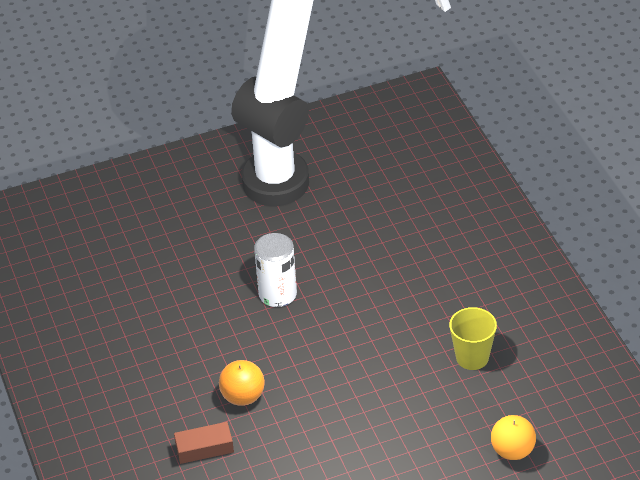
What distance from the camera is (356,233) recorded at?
3.427 meters

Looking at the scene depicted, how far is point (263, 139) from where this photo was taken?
3.402m

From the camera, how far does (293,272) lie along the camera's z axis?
327.3 centimetres

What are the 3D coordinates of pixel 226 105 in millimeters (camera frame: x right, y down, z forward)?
(-232, -334, 4787)

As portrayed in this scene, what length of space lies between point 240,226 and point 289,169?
5.36 inches

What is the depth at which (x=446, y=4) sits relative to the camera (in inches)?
144.43

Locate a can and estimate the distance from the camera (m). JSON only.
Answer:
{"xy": [275, 269], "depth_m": 3.238}

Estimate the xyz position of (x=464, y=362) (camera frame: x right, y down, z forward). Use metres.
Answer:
(0.238, 0.202, 3.180)

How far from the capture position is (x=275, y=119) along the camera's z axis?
333.8cm

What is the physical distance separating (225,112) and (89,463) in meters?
1.816

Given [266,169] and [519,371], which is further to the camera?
[266,169]

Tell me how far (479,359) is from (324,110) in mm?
710

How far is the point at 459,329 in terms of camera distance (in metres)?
3.193

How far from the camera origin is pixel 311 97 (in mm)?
4794

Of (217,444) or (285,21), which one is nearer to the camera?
(217,444)

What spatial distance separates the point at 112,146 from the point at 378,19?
80.1 cm

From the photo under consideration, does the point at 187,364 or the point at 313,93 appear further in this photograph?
the point at 313,93

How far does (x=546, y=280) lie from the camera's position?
10.914ft
